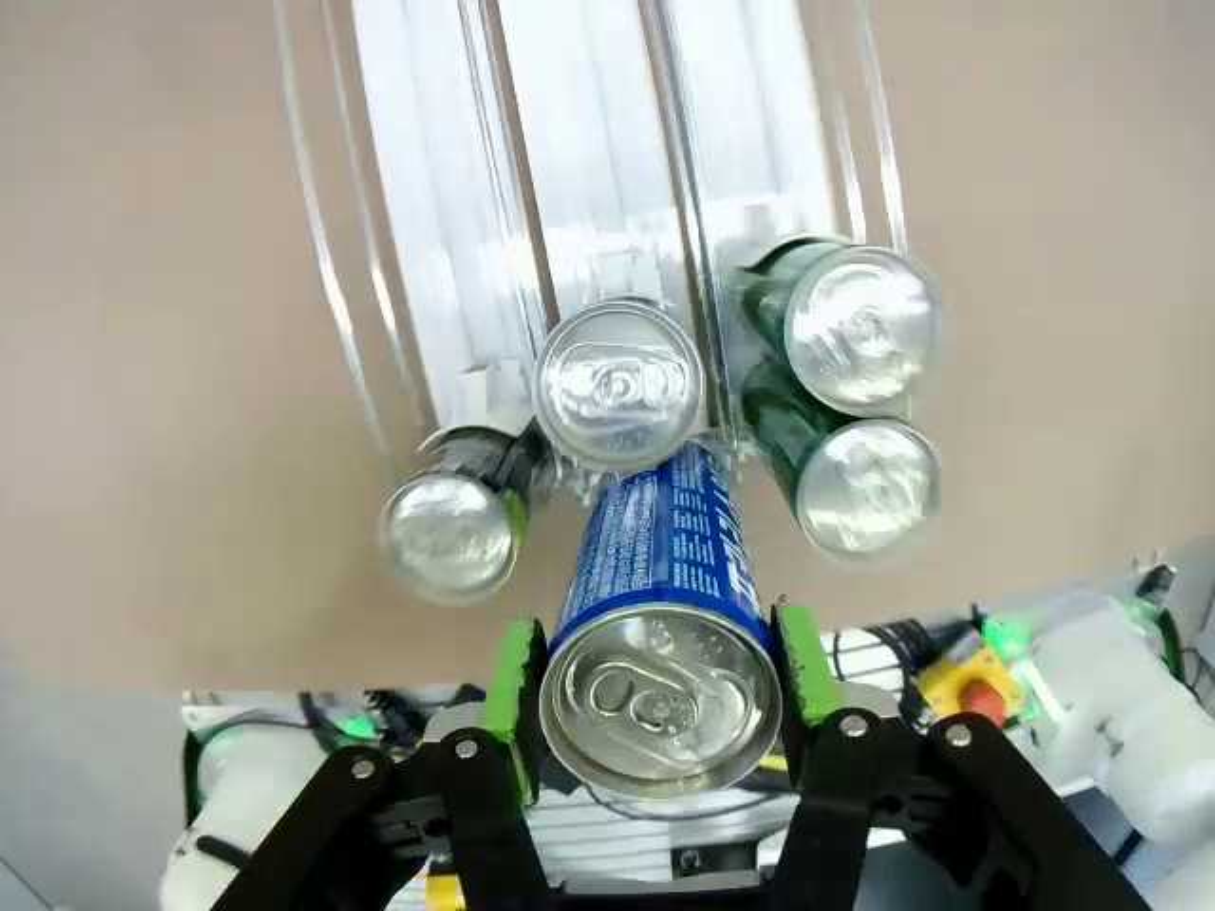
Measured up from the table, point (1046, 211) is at 0 mm.
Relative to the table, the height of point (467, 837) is 280 mm.
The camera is 341 mm above the table.
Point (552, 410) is 142 mm above the table.
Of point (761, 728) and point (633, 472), point (761, 728) is higher.
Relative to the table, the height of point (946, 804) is 274 mm.
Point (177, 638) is 0 mm above the table.
